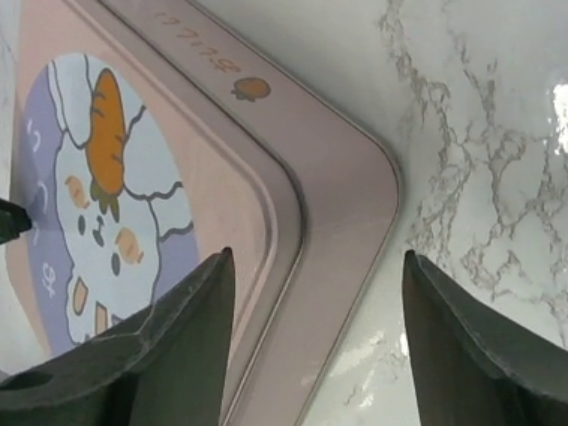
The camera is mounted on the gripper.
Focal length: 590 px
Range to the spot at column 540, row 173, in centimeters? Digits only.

16.6

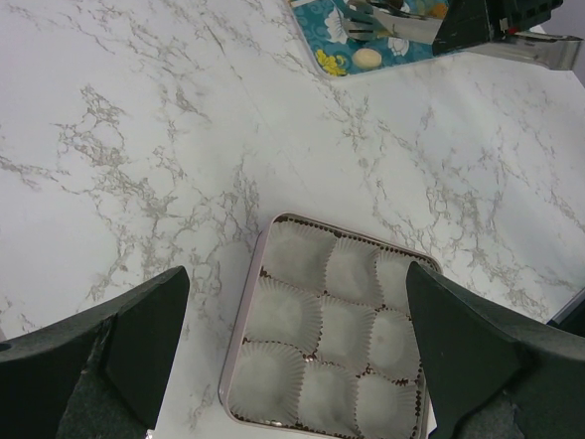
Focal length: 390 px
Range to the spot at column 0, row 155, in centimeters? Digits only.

35.8

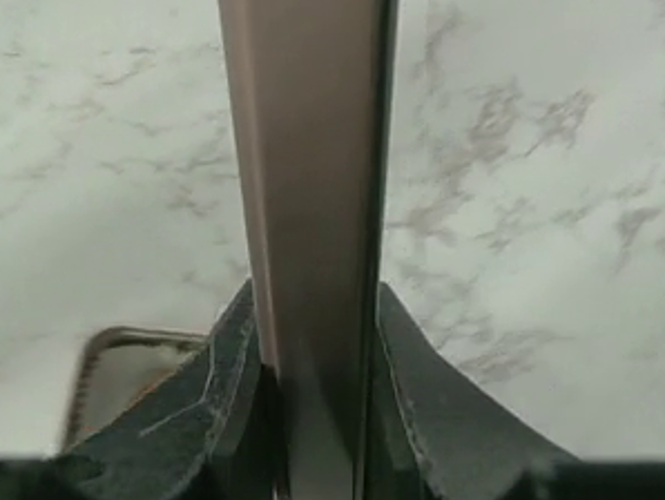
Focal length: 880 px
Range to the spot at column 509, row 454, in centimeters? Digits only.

7.9

